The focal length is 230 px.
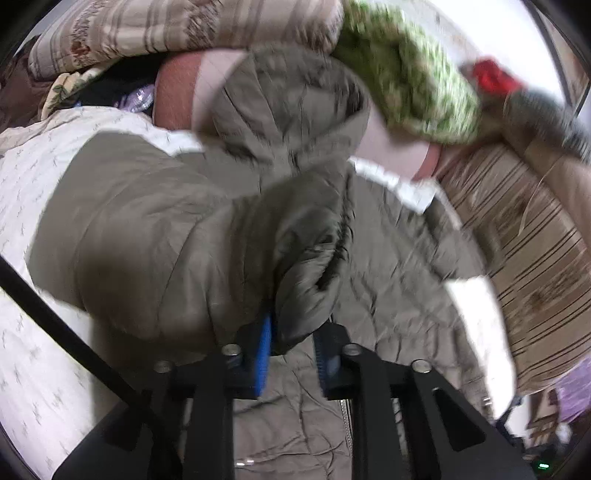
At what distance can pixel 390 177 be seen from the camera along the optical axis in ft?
1.803

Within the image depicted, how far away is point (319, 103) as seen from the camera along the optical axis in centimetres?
37.3

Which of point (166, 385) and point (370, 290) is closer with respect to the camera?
point (166, 385)

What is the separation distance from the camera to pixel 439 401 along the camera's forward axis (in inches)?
1.87

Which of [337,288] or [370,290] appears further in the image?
[370,290]

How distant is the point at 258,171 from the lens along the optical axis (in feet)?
1.086

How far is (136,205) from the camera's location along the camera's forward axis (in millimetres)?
147

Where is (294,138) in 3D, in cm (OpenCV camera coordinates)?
(0.0, -20.4, 39.1)

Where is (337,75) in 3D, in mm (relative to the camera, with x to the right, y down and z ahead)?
(83, -330, 339)

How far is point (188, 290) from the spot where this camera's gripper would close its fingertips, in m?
0.068

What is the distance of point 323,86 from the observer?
35.3 cm

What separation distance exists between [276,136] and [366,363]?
0.351 meters

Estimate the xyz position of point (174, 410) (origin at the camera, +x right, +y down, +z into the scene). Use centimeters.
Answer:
(-3.5, 4.8, 4.7)

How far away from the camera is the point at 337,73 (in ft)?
1.101

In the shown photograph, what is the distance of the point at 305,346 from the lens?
0.706ft

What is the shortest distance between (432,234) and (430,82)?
31.9cm

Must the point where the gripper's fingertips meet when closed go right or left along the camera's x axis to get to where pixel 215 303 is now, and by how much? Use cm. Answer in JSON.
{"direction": "left", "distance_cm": 4.9}

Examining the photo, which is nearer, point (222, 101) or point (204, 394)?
point (204, 394)

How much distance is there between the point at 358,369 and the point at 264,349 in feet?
0.111

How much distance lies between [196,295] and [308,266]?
82 millimetres

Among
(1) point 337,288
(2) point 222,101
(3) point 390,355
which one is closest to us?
(1) point 337,288

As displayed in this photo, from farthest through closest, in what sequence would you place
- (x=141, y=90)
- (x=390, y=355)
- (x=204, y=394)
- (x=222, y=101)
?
1. (x=141, y=90)
2. (x=222, y=101)
3. (x=390, y=355)
4. (x=204, y=394)

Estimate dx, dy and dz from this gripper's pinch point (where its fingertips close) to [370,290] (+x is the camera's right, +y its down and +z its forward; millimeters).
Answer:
(103, 22, 160)

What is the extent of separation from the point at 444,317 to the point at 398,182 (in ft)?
1.274

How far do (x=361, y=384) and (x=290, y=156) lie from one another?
37.7 cm

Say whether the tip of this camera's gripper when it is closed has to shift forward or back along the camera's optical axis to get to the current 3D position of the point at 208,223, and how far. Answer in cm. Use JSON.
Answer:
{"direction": "forward", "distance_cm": 2.3}

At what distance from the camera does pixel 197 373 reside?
0.063m
